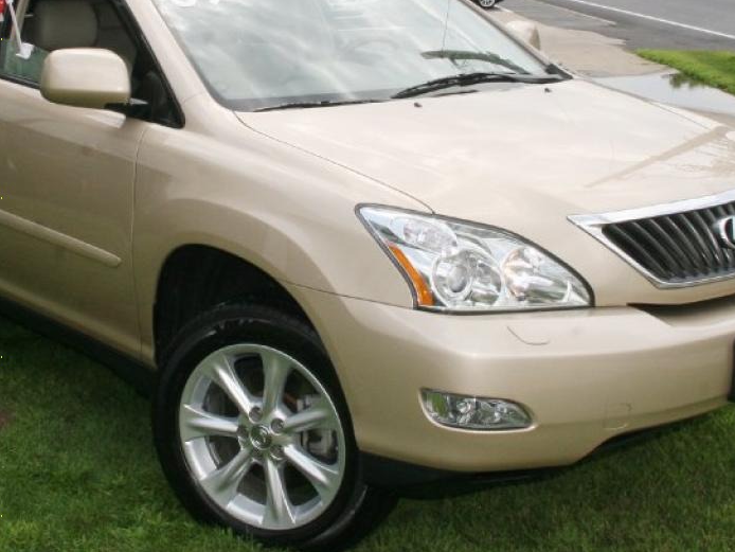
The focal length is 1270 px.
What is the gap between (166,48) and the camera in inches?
152

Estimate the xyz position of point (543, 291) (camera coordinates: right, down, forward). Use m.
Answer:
(0.43, 0.04, 3.16)

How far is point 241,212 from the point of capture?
3429 mm

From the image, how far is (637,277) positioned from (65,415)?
7.51 ft

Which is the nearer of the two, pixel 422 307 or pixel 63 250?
pixel 422 307

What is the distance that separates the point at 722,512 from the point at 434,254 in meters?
1.34

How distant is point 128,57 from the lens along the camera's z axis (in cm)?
418

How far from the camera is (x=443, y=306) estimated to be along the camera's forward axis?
3.09 meters

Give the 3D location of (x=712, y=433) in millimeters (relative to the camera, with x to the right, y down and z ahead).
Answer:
(1169, 534, 4390)

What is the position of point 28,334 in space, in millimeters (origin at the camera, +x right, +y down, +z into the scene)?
(-1491, 256, 5559)

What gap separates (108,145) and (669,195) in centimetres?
170

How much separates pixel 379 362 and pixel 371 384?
0.06 meters

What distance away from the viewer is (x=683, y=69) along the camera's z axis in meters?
16.4

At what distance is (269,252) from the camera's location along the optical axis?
333 centimetres

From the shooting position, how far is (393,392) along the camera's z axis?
310cm

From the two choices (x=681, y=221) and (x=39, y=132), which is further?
(x=39, y=132)

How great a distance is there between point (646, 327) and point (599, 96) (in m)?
1.42

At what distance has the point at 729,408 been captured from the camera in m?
4.61

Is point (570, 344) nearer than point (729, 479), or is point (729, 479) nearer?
point (570, 344)

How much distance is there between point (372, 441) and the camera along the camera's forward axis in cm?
317

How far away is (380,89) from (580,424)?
4.74 feet
